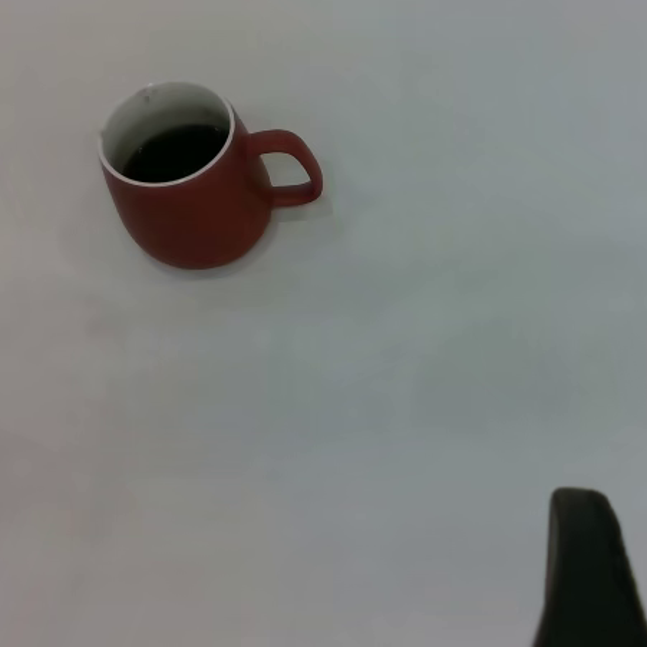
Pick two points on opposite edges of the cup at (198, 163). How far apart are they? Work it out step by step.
Real span ≈ 11.3 cm
Edge pixels: (141, 90), (258, 241)
Span in pixels = √((258 − 141)² + (241 − 90)²) = 191 px
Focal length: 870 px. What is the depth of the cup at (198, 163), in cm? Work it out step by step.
Distance = focal length × real span ÷ span in pixels = 870 × 11.3 ÷ 191 = 51.5 cm
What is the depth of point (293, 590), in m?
0.46
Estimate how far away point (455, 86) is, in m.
0.63
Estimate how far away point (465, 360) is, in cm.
52.1
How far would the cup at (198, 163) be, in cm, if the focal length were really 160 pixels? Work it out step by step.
Distance = focal length × real span ÷ span in pixels = 160 × 11.3 ÷ 191 = 9.5 cm
